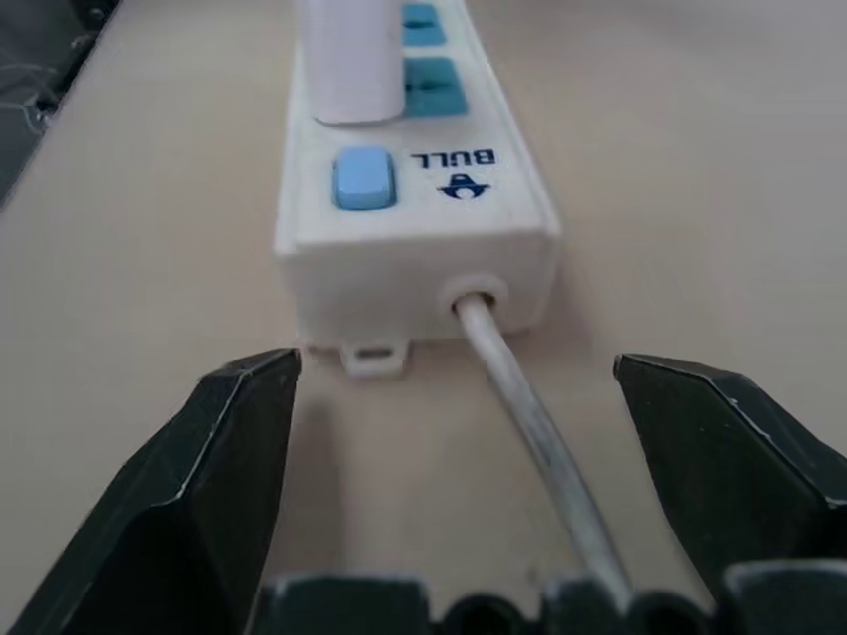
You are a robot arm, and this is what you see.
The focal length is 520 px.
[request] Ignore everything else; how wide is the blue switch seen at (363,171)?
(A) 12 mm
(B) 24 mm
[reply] A
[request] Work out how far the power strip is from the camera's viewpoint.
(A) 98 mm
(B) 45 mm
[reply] A
